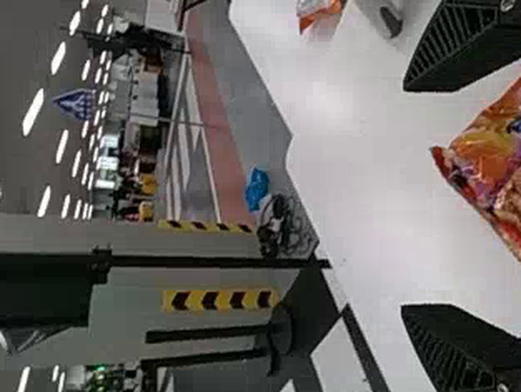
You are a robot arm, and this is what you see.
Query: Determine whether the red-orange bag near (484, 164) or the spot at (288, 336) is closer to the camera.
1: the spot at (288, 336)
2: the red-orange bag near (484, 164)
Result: 2
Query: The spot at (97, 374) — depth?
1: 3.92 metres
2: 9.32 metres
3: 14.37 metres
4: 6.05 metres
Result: 2
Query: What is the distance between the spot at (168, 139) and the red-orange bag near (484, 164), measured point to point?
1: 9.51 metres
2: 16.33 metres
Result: 1
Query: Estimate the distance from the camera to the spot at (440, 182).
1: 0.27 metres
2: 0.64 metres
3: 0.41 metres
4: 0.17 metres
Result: 3
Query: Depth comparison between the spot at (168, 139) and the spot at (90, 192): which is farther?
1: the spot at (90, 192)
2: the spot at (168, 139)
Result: 1
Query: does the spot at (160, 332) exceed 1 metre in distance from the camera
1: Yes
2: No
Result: 1
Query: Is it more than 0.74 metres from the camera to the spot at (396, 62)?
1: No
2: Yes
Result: 1
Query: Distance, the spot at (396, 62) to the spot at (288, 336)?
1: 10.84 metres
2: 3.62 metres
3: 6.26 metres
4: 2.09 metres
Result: 4
